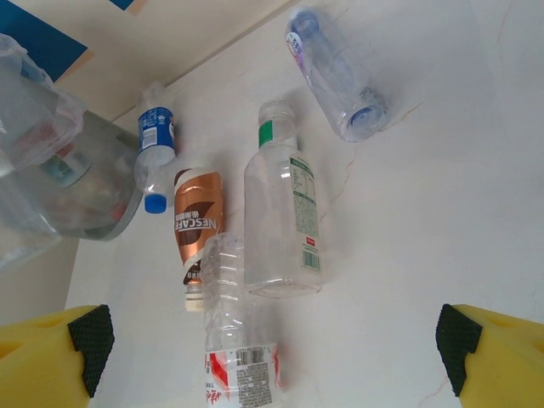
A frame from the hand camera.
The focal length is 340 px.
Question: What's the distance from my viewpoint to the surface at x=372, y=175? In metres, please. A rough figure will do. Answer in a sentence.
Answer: The camera is separated from the surface at x=372, y=175 by 0.31 m.

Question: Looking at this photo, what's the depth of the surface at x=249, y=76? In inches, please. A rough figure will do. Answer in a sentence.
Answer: The estimated depth of the surface at x=249, y=76 from the camera is 19 in.

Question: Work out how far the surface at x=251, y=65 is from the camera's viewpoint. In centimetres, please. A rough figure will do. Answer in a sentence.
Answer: The surface at x=251, y=65 lies at roughly 48 cm from the camera.

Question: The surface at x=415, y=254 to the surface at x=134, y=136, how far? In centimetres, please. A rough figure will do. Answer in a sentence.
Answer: The direct distance between the surface at x=415, y=254 and the surface at x=134, y=136 works out to 53 cm.

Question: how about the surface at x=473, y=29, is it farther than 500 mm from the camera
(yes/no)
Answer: no

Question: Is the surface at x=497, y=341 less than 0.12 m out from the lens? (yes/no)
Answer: yes

